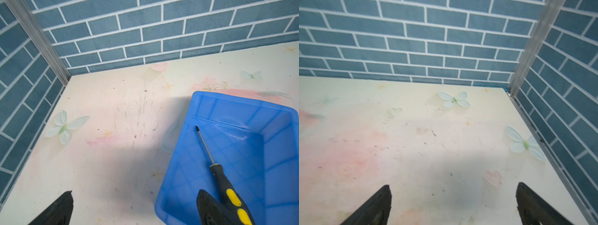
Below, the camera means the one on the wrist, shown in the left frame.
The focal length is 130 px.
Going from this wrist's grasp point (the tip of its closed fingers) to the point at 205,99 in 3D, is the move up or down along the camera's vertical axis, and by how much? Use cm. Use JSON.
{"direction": "up", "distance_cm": 7.6}

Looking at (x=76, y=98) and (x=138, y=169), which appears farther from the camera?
(x=76, y=98)

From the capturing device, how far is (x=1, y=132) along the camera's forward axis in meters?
0.25

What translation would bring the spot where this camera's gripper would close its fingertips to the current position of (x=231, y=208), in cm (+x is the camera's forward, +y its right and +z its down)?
(7.0, 11.2, 5.3)

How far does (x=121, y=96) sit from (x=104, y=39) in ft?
0.65

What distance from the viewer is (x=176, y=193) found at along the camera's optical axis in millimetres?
192

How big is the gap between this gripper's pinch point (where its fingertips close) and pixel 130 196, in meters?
0.13

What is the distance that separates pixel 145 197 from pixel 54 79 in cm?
47.2

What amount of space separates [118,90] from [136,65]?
5.71 inches

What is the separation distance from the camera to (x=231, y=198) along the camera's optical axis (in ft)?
0.54

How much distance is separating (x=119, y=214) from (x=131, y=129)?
0.14 metres

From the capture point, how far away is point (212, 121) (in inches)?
10.40

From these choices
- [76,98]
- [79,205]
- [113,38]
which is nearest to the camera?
[79,205]

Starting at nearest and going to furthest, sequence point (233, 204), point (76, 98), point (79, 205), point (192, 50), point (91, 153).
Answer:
point (233, 204) < point (79, 205) < point (91, 153) < point (76, 98) < point (192, 50)

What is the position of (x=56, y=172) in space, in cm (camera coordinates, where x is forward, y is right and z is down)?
(23.0, -19.0, 11.4)

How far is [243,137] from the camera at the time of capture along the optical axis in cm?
24.1

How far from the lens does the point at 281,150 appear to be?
188 mm

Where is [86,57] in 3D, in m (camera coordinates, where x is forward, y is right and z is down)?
(0.434, -0.227, -0.183)

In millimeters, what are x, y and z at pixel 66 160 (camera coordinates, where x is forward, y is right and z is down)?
(244, -178, 95)

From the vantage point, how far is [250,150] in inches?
8.90

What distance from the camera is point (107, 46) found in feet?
1.36

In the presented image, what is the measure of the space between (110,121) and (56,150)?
13.8 cm

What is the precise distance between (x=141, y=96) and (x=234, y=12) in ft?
1.05

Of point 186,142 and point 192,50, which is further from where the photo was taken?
point 192,50

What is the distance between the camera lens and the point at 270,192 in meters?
0.18

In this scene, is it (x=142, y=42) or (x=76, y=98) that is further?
(x=142, y=42)

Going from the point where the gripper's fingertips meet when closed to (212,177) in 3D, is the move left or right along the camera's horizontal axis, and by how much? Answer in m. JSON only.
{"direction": "right", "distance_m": 0.109}
